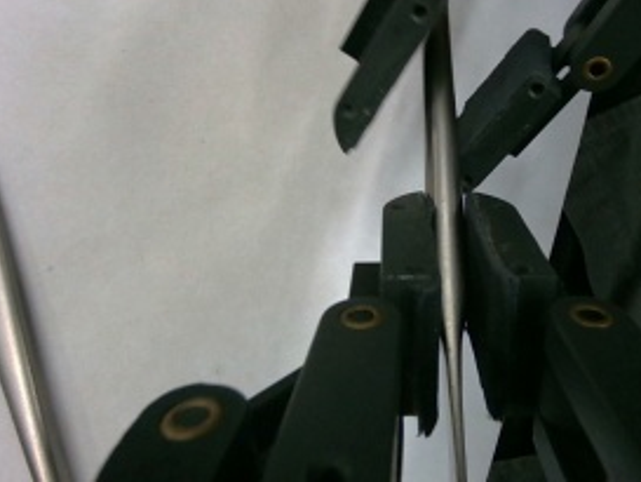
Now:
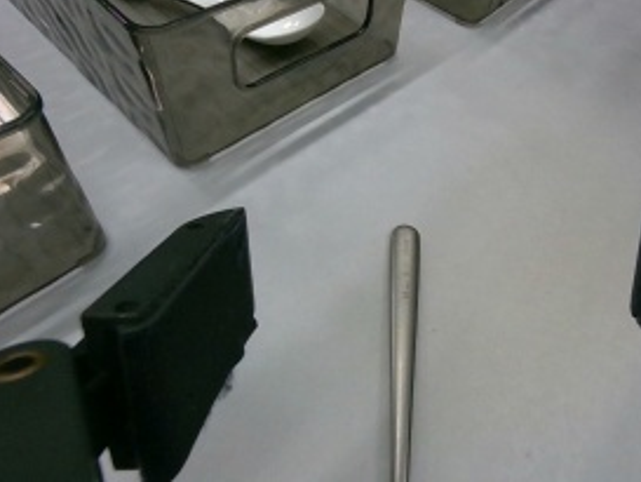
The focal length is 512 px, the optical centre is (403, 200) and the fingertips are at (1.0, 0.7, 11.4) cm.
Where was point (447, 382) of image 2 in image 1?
[87, 329]
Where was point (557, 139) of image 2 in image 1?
out of view
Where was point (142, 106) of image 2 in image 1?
out of view
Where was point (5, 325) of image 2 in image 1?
out of view
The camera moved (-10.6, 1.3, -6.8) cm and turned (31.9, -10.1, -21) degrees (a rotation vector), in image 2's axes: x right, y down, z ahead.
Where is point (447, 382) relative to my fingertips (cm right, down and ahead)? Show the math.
In image 1: (87, 329)
Lens distortion: small
With the camera's turn undone = (87, 329) rotated by (-31.9, 10.1, 21) degrees = (52, 529)
Disparity in x = 52 - 447 = -395 px
Pixels from centre = 52 - 403 = -351 px
Depth = (focal length * move right - pixels from centre * move ahead) / disparity = (512 * (-10.6) - (-351) * (-6.8)) / (-395) = (-5427.2 - 2386.8) / (-395) = -7814 / (-395) = 19.8 cm
Right of the camera = (x - centre x) * depth / focal length = (447 - 403) * 19.8 / 512 = 1.7 cm
Down from the camera = (y - centre y) * depth / focal length = (382 - 200) * 19.8 / 512 = 7.0 cm
Offset = (right, down, depth) - fingertips = (1.7, 7.0, 19.8) - (1.0, 0.7, 11.4) = (0.7, 6.3, 8.4) cm
Between the fingers? no
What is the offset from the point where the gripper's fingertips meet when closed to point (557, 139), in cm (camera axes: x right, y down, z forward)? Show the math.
In image 1: out of view, so can't triangulate
Depth by eye ~ 28.9 cm
Right of the camera = (x - centre x) * depth / focal length = (557 - 403) * 28.9 / 512 = 8.7 cm
Down from the camera = (y - centre y) * depth / focal length = (139 - 200) * 28.9 / 512 = -3.4 cm
Offset = (right, down, depth) - fingertips = (8.7, -3.4, 28.9) - (1.0, 0.7, 11.4) = (7.7, -4.1, 17.5) cm
Between the fingers? no
